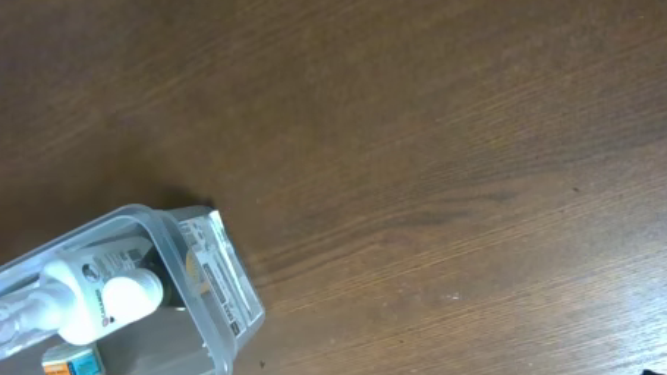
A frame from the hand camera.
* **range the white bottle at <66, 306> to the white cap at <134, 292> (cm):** 5.6
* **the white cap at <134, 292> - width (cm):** 3.6
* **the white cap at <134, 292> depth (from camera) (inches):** 11.2
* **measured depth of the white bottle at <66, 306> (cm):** 30.2
